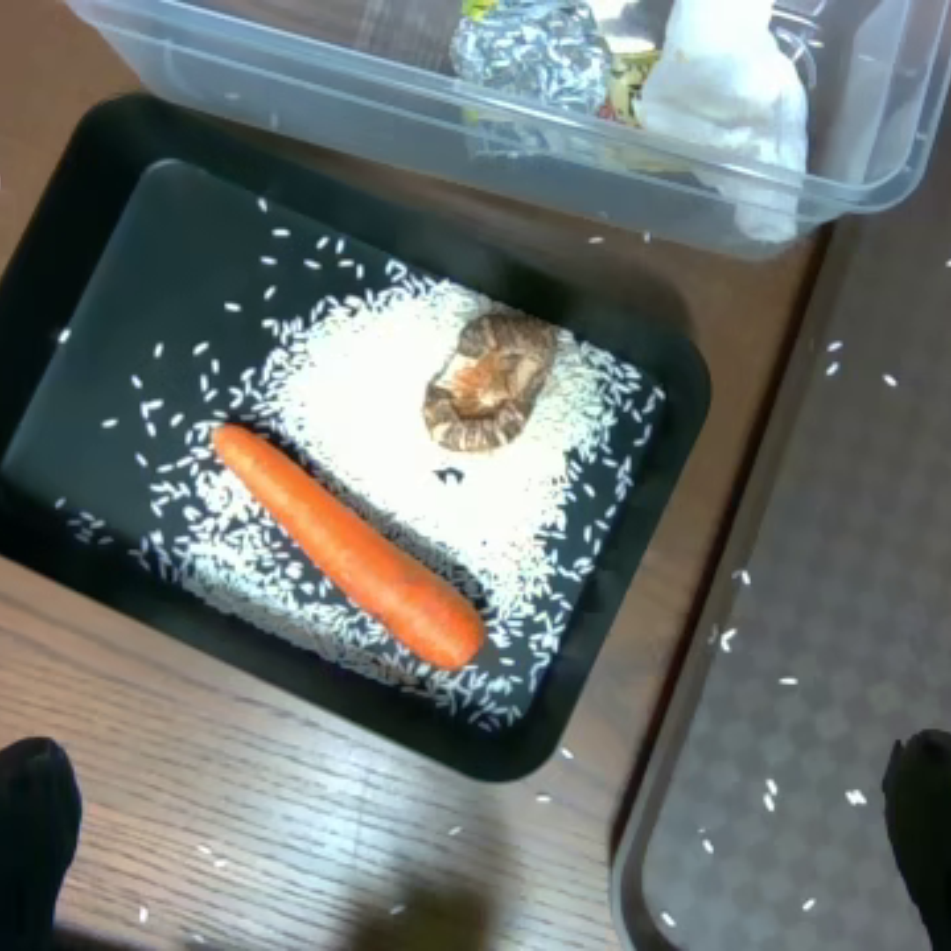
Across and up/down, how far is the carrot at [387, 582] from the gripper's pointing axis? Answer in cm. Aligning the claw with the carrot at [387, 582] in the tool frame takes 4 centimetres to the left and 11 centimetres down.
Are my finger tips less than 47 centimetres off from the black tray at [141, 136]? Yes
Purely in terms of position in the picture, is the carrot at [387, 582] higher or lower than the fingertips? In the picture, the carrot at [387, 582] appears higher than the fingertips.
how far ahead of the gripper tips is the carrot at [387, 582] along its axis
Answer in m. Roughly 0.21 metres.
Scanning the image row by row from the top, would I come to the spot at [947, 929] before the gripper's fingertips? No.
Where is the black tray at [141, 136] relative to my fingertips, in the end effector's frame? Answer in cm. The gripper should go 15 centimetres to the left, 4 centimetres up and 32 centimetres forward.
